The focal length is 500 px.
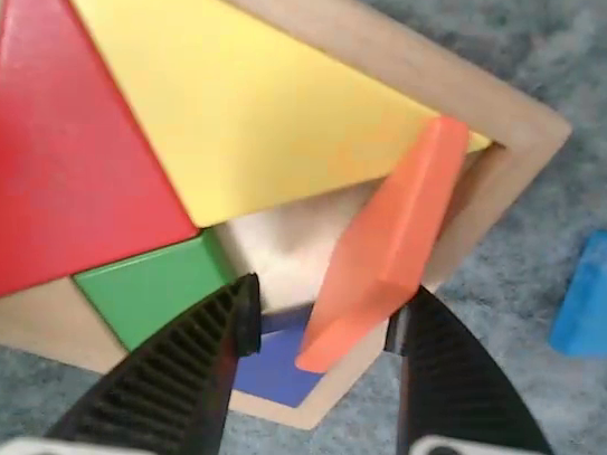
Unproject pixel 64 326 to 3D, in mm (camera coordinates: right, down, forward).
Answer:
(-65, 27, 139)

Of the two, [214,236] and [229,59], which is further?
[214,236]

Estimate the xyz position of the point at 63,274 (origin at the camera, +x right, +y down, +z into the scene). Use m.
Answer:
(-0.060, 0.012, 0.127)

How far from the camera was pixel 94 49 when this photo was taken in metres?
0.098

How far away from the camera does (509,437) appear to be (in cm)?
8.1

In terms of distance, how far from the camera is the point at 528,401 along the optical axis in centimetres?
17.5

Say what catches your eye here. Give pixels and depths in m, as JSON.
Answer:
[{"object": "wooden tray", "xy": [515, 120], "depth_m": 0.107}]

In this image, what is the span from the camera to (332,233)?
12.8 cm

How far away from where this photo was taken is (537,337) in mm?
156

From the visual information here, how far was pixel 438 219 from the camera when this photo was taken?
9.8 cm

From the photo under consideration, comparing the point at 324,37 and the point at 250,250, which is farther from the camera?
the point at 250,250

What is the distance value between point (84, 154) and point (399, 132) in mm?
69

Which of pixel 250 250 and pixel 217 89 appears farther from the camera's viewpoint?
pixel 250 250

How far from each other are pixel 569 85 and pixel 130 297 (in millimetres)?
117

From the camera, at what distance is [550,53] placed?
0.107 m

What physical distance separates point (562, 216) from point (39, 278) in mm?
135

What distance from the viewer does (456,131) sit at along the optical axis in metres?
0.102

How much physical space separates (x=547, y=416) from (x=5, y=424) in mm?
188
